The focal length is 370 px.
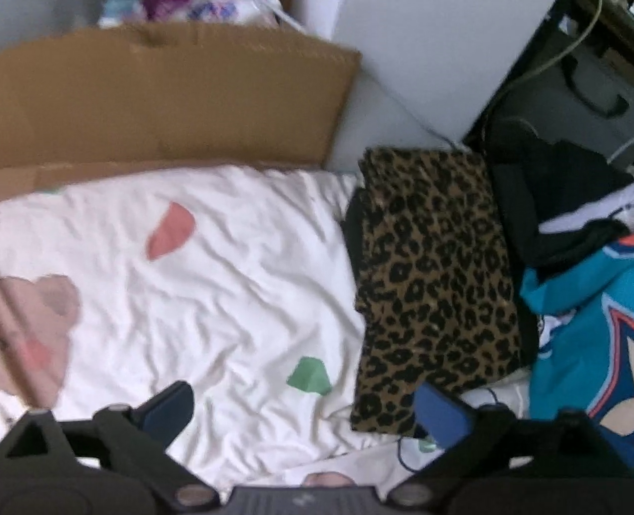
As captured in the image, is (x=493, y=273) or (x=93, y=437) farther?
(x=493, y=273)

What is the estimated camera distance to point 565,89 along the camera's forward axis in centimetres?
51.5

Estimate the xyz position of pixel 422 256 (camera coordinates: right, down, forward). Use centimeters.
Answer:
(10.9, -0.2, 37.1)

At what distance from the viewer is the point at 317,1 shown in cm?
37.1

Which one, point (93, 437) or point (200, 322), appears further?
point (200, 322)

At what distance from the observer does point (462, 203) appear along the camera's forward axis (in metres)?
0.421

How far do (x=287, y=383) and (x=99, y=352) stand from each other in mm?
207

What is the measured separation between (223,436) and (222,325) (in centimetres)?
11.9

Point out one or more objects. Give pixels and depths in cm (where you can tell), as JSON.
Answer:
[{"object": "grey case", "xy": [582, 102], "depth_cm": 51.6}, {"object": "white panel", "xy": [432, 32], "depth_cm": 33.7}, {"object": "folded leopard-print garment", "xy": [437, 286], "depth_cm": 36.4}, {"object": "teal jersey", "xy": [627, 346]}, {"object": "white patterned bedsheet", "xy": [158, 296], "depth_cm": 37.6}]

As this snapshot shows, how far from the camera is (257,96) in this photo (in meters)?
0.387

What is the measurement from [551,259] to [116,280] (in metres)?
0.528

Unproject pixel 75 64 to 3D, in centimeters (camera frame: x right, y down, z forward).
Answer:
(-27.5, -23.2, 31.5)

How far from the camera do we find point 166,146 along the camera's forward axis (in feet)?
1.499

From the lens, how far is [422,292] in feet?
1.180

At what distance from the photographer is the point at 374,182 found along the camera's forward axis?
0.416 metres

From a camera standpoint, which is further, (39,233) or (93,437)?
(39,233)

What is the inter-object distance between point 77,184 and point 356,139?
0.398 meters

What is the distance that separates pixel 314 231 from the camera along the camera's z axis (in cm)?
46.3
